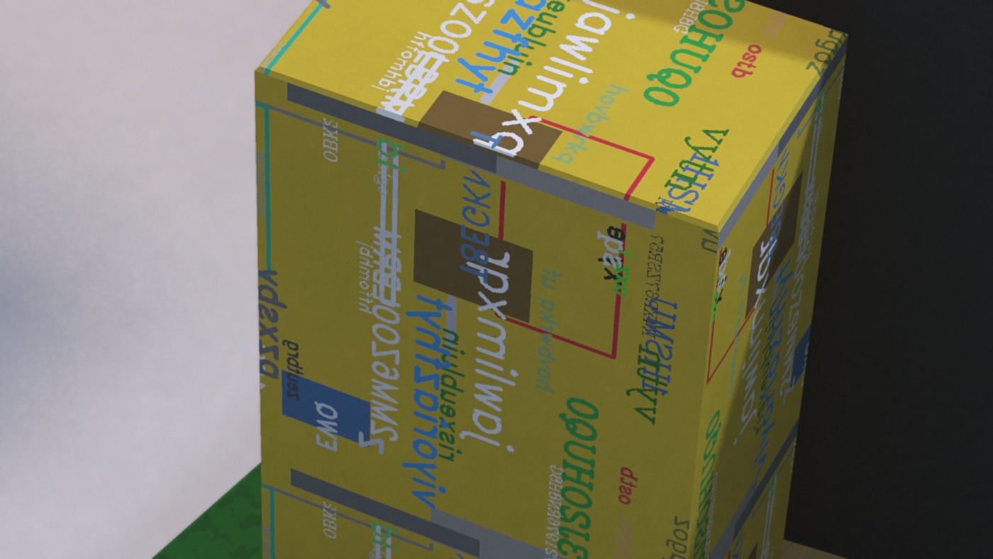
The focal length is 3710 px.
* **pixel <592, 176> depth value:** 0.66 meters
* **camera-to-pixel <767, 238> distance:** 0.69 meters
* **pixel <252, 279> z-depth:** 2.01 meters
